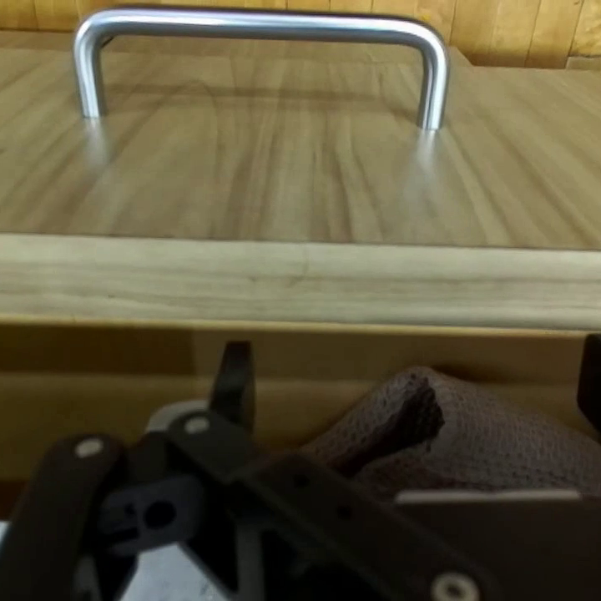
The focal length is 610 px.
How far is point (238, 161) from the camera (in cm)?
15.8
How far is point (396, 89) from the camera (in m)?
0.220
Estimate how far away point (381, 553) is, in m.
0.076
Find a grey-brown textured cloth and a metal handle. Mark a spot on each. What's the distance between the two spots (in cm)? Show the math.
Grey-brown textured cloth: at (428, 435), depth: about 28.6 cm
Metal handle: at (232, 27), depth: about 16.5 cm
Offset across the image: about 15.7 cm
Depth offset = 28.6 - 16.5 = 12.1 cm
Total distance = sqrt(offset across the image^2 + depth offset^2) = sqrt(15.7^2 + 12.1^2) = 19.8 cm
